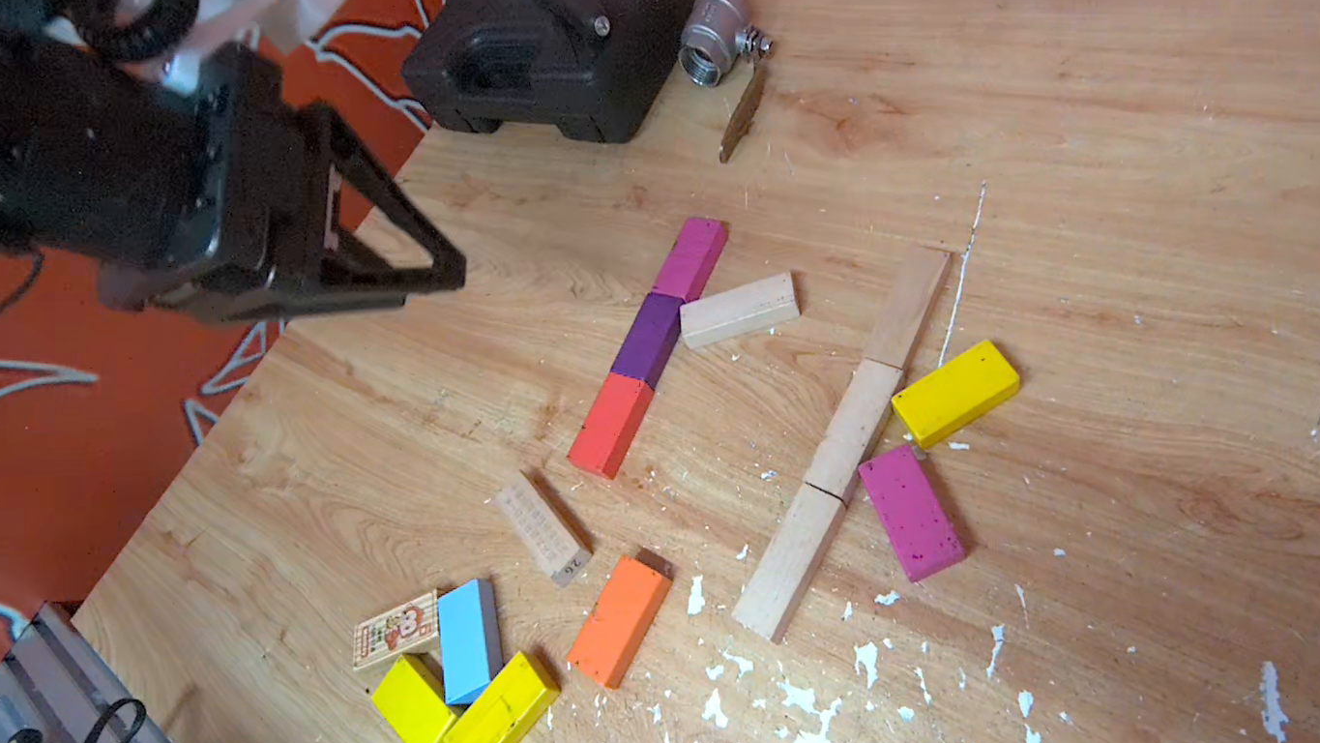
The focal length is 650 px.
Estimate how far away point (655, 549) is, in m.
0.376
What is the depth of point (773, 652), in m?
0.330
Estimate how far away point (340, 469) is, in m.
0.485
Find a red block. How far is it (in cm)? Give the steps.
Pixel: (622, 402)
Endpoints: (588, 471), (633, 379)
Apparent size = √((633 − 588)² + (471 − 379)²) = 102 px
Physical size ≈ 6.1 cm
Distance = focal length × physical size ÷ apparent size = 650 × 6.1 ÷ 102 = 38.9 cm
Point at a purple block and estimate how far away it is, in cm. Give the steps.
Pixel: (647, 345)
Endpoints: (633, 378), (671, 296)
Apparent size = √((671 − 633)² + (378 − 296)²) = 90 px
Physical size ≈ 5.9 cm
Distance = focal length × physical size ÷ apparent size = 650 × 5.9 ÷ 90 = 42.6 cm
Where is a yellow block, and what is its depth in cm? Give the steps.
Pixel: (970, 386)
Endpoints: (906, 424), (1007, 362)
Apparent size = √((1007 − 906)² + (424 − 362)²) = 119 px
Physical size ≈ 6.1 cm
Distance = focal length × physical size ÷ apparent size = 650 × 6.1 ÷ 119 = 33.3 cm
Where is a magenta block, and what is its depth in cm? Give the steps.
Pixel: (924, 539)
Endpoints: (882, 455), (939, 570)
Apparent size = √((939 − 882)² + (570 − 455)²) = 128 px
Physical size ≈ 6.2 cm
Distance = focal length × physical size ÷ apparent size = 650 × 6.2 ÷ 128 = 31.5 cm
